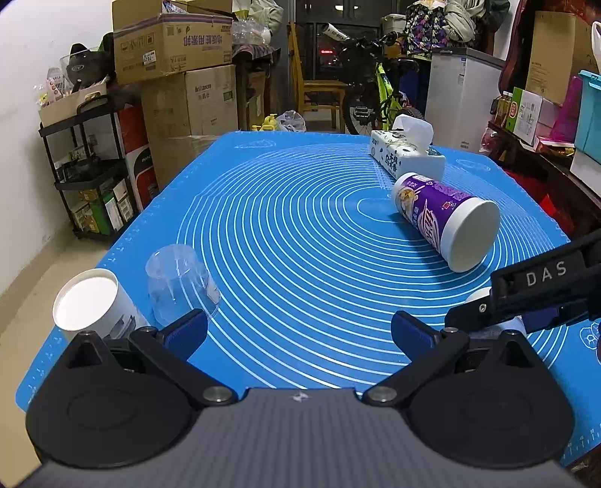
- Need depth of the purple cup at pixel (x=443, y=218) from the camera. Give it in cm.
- 24.1 centimeters
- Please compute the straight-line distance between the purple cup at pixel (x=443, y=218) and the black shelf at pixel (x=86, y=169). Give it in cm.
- 112.3 centimeters
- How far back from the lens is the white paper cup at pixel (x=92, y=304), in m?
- 0.124 meters
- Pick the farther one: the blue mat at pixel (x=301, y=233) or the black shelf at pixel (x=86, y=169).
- the black shelf
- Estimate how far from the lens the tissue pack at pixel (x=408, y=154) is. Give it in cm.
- 39.3 centimeters
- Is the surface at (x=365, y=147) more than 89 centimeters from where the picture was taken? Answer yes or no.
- no
